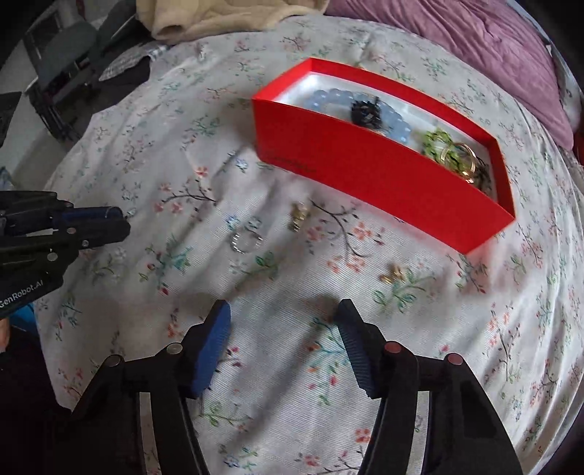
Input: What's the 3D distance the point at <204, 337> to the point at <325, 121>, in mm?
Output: 122 mm
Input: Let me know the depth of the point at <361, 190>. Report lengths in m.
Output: 0.138 m
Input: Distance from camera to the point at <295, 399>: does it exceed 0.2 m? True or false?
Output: false
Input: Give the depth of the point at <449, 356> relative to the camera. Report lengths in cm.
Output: 6.2 cm
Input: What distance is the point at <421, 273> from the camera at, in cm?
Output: 12.4 cm
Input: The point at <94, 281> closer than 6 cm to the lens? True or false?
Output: false
